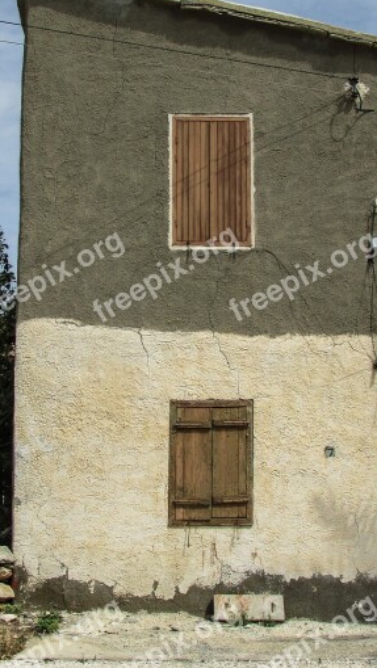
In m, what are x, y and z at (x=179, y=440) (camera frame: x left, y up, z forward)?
(0.10, -1.13, 9.45)

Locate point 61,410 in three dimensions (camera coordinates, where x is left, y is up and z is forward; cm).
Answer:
(135, -81, 943)

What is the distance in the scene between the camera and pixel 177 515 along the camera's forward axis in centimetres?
936

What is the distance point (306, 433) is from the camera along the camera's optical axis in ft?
31.3

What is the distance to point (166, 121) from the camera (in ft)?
32.4

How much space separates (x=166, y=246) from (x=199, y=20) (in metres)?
2.61

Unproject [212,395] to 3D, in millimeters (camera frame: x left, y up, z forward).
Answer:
(-255, -664, 9542)

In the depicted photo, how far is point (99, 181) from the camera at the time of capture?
976 centimetres

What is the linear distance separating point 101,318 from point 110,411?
1013 millimetres

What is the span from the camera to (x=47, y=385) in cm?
946

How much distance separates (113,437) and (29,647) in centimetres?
225

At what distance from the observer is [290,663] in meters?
7.98

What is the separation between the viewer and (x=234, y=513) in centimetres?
939

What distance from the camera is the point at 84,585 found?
925 centimetres

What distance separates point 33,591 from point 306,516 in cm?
296

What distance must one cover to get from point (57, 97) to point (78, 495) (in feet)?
14.3

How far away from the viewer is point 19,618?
8981 mm

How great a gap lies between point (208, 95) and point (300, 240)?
195 centimetres
